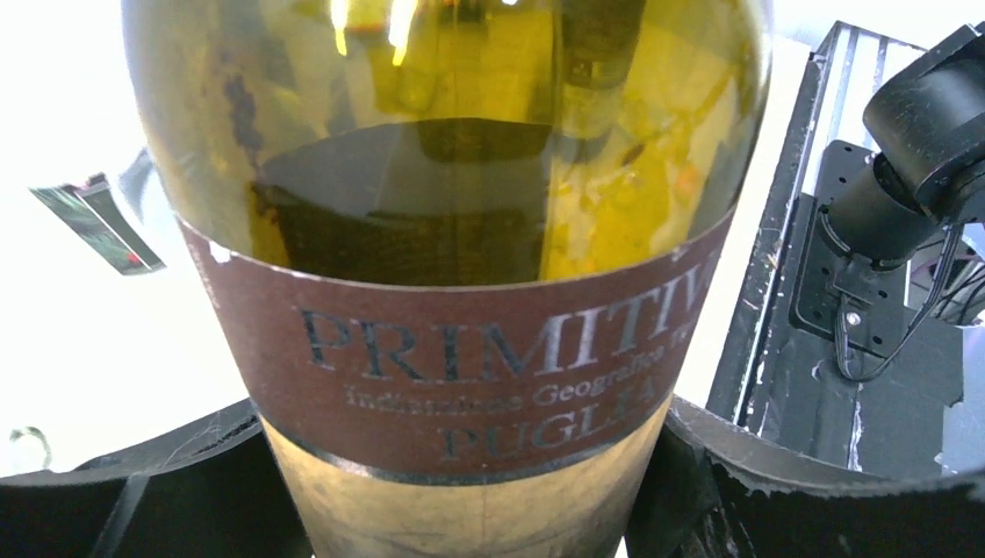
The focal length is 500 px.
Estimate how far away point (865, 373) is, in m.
0.32
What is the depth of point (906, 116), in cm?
28.6
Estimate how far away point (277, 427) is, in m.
0.07
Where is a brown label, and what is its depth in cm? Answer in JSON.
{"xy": [436, 386], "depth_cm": 5.4}
